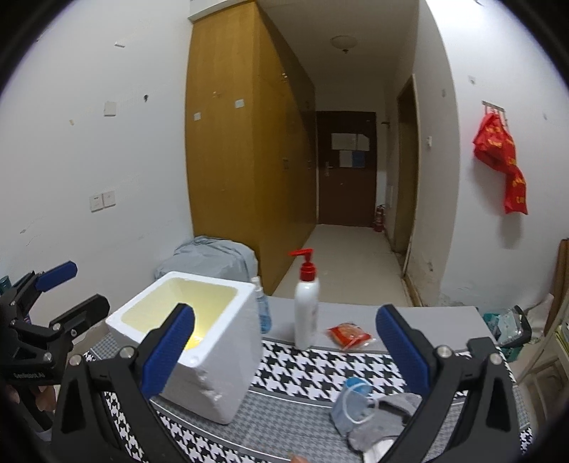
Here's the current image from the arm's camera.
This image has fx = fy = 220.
<question>Point (396, 250) vs point (222, 367): is the first one nearer the camera?</question>
<answer>no</answer>
<question>How far off is point (367, 203) from whoever took this picture?</question>
<answer>about 360 cm</answer>
<question>Give the depth of point (419, 376) relative to the camera.</question>
<answer>about 6 cm</answer>
<question>Depth to point (350, 72), please.</question>
<answer>about 246 cm</answer>
